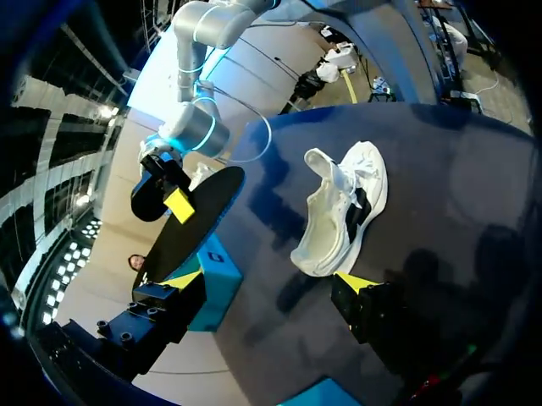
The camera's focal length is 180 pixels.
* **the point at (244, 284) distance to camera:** 54 cm
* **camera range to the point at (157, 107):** 128 cm
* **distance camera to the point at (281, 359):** 33 cm
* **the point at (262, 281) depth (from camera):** 49 cm
